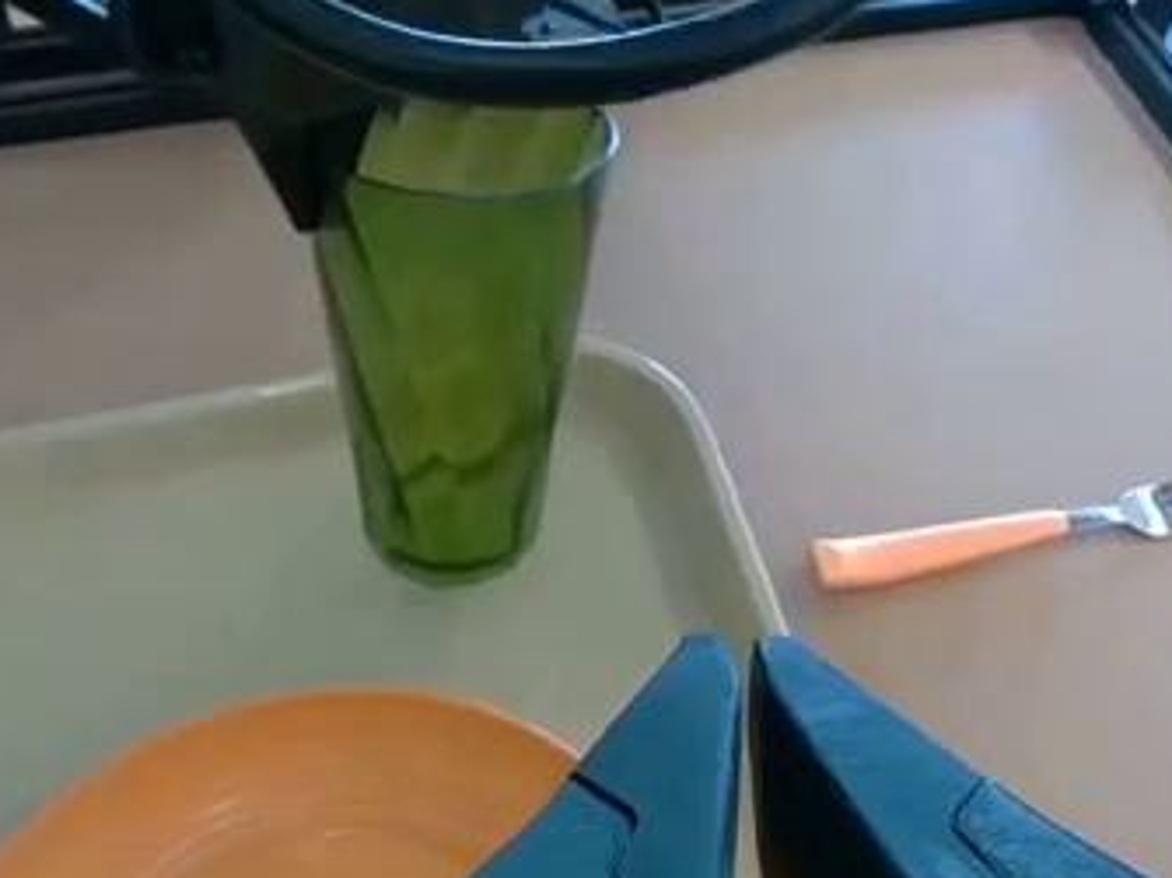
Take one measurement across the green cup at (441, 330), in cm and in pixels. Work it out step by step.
Real size ~ 7.7 cm
Edges: (326, 307), (570, 357)
Size in pixels = sqrt((570 - 326)**2 + (357 - 307)**2) = 249 px
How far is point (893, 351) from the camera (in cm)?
55.8
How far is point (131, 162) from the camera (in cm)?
61.3
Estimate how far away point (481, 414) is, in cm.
36.9
